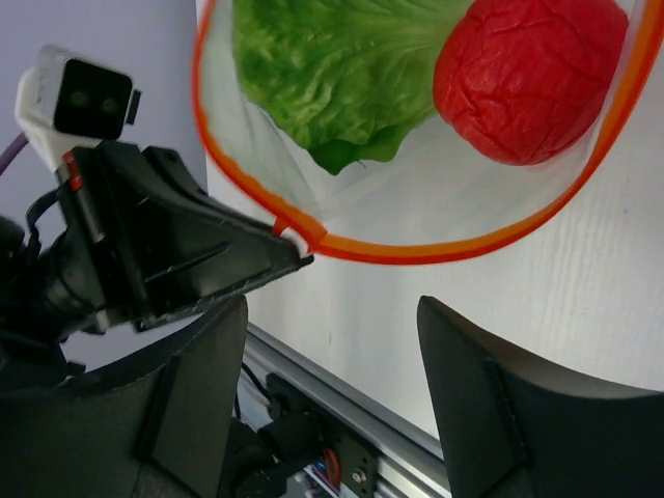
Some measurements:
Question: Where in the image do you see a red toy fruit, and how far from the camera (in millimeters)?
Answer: column 529, row 79, 151mm

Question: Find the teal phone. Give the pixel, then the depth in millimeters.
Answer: No teal phone in view, so I can't say.

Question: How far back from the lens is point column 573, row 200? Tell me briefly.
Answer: Around 238mm.

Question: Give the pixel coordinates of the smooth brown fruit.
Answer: I'd need a view that shows the smooth brown fruit, and this one doesn't.

